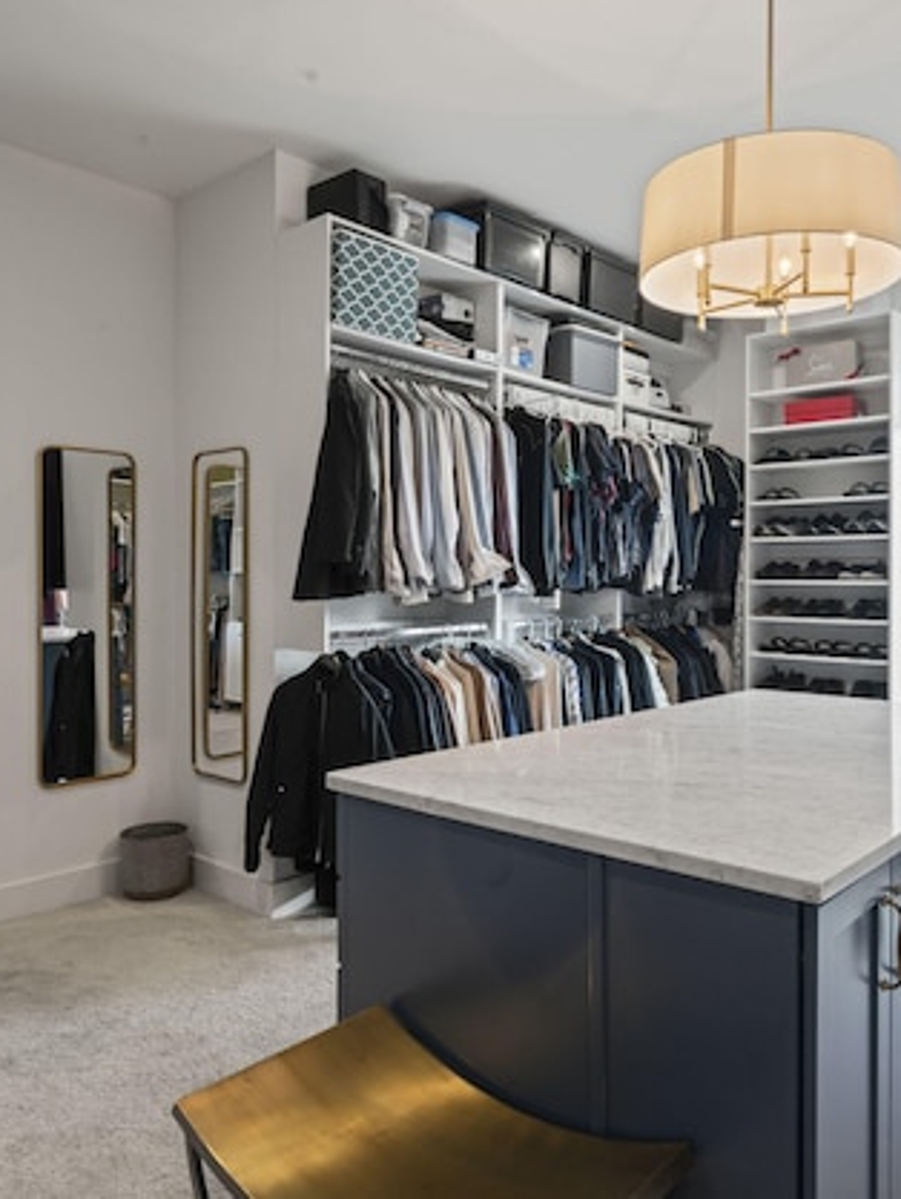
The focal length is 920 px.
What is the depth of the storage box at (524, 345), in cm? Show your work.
Endpoints: (527, 311), (527, 373)
Actual size ~ 28.1 cm
Size in pixels = 373 - 311 = 62 px
Distance from the camera = focal length * actual size / size in pixels = 920 * 28.1 / 62 = 417.0 cm
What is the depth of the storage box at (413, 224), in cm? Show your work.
Endpoints: (388, 194), (424, 249)
Actual size ~ 25.4 cm
Size in pixels = sqrt((424 - 388)**2 + (249 - 194)**2) = 66 px
Distance from the camera = focal length * actual size / size in pixels = 920 * 25.4 / 66 = 354.1 cm
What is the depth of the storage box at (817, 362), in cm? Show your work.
Endpoints: (784, 368), (860, 357)
Actual size ~ 39.3 cm
Size in pixels = sqrt((860 - 784)**2 + (368 - 357)**2) = 77 px
Distance from the camera = focal length * actual size / size in pixels = 920 * 39.3 / 77 = 469.6 cm
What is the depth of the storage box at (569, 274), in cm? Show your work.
Endpoints: (566, 235), (563, 300)
Actual size ~ 30.0 cm
Size in pixels = sqrt((566 - 563)**2 + (300 - 235)**2) = 65 px
Distance from the camera = focal length * actual size / size in pixels = 920 * 30.0 / 65 = 424.6 cm
